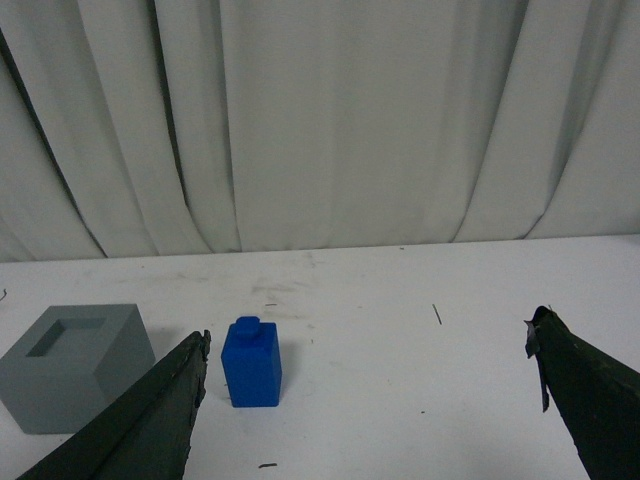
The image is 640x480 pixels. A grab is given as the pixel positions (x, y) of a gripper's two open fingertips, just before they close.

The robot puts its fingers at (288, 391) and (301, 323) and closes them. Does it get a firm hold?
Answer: No

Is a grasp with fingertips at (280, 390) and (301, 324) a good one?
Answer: No

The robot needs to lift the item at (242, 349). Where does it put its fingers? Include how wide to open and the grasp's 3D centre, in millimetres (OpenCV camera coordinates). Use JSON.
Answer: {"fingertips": [[216, 351], [288, 349]], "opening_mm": 67, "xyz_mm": [-63, 98, 368]}

